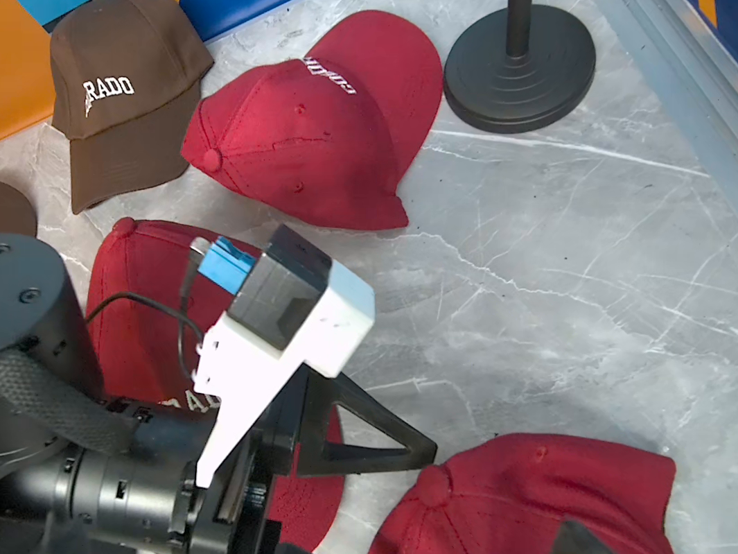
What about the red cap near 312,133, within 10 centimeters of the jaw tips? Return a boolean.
false
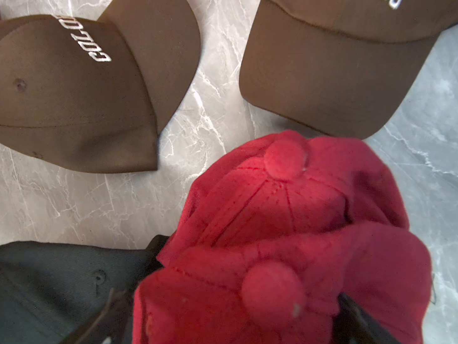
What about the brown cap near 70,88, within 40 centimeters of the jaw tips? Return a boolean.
true
